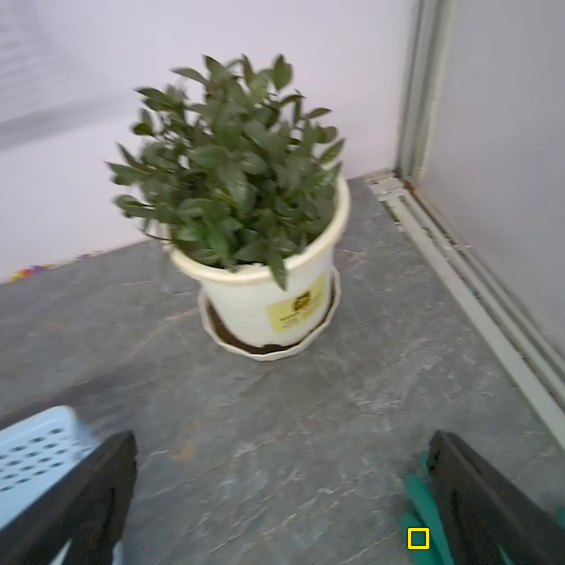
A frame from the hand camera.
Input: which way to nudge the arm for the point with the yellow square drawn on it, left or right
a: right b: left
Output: a
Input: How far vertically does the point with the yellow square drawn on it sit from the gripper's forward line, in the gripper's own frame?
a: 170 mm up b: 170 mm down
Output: b
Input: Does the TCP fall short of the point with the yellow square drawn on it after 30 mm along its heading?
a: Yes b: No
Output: a
